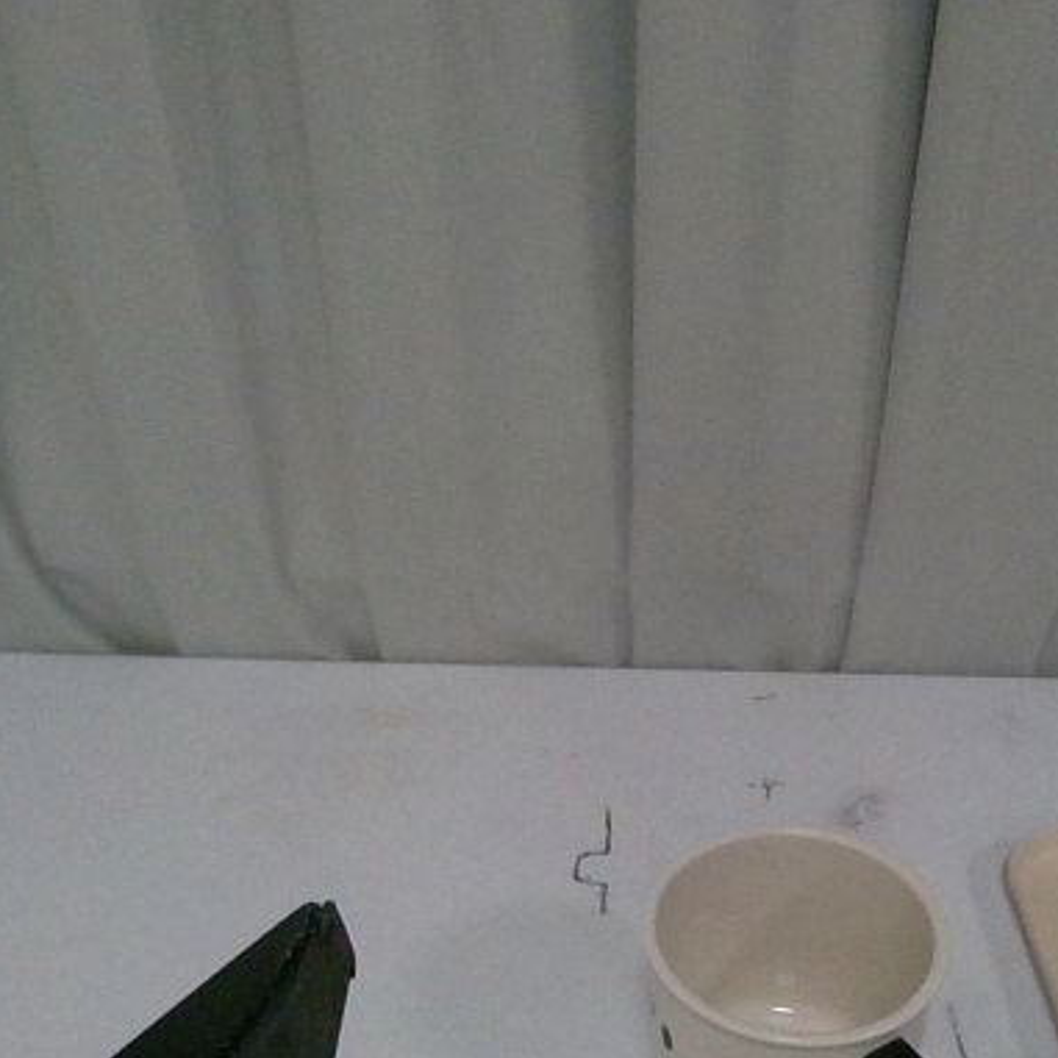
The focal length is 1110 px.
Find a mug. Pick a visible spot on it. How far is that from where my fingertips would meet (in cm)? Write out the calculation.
Where the fingertips would meet: pixel (774, 913), depth ≈ 10.2 cm
Mug: pixel (792, 942), depth ≈ 40.1 cm
Forward = object depth − fingertip depth = 40.1 − 10.2 = 29.9 cm
Right of the fingertips ≈ 3.3 cm
Down from the fingertips ≈ 7.4 cm
Distance = √(forward² + right² + down²) = √(29.9² + 3.3² + 7.4²) = 31.0 cm
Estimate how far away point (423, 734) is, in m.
0.574
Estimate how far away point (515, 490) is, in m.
0.546
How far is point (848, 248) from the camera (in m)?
0.474
